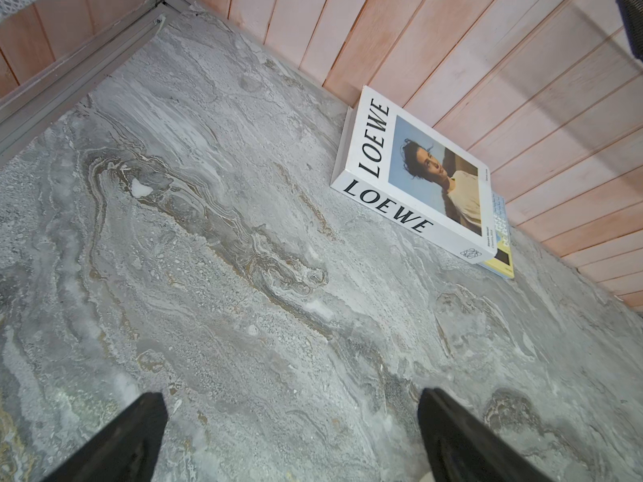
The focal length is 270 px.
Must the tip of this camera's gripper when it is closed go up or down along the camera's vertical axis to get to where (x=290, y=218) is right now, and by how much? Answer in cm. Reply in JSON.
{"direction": "up", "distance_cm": 7.8}

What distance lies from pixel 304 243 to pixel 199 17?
35.3 centimetres

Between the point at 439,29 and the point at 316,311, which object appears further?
the point at 439,29

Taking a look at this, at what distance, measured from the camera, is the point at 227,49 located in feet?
1.270

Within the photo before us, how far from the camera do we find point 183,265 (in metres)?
0.253

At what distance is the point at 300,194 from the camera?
0.352 metres

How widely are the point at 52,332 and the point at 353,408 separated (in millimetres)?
278

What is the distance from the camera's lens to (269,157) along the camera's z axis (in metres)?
0.351

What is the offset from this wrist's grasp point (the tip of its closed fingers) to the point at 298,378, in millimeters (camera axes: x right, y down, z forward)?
(-14, 77, 173)

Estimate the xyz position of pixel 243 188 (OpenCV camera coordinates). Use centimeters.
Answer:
(-9.5, -5.9, 31.6)

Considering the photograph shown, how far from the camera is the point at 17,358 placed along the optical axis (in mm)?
174

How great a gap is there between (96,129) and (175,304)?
192mm

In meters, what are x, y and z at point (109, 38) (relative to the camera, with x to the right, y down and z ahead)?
(-0.275, -0.246, 0.325)

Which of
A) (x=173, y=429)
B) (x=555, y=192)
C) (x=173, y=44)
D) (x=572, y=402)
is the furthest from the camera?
(x=555, y=192)

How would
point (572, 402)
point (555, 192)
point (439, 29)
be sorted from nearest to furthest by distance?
point (439, 29)
point (572, 402)
point (555, 192)

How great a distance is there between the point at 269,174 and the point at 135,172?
149 mm

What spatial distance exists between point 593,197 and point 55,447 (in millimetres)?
782

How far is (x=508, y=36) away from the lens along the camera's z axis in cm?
39.1

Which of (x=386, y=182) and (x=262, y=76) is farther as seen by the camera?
(x=262, y=76)

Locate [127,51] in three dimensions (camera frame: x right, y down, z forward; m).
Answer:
(-0.238, -0.218, 0.311)

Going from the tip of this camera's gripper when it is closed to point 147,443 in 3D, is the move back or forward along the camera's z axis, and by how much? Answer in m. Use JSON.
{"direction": "back", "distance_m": 0.017}

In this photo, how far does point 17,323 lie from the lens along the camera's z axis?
0.180 metres

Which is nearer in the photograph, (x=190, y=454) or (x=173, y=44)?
(x=190, y=454)

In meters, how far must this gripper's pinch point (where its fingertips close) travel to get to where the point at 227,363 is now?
0.175

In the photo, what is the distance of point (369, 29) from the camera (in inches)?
16.06

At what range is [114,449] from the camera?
6.2cm

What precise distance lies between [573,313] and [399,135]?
45.1cm
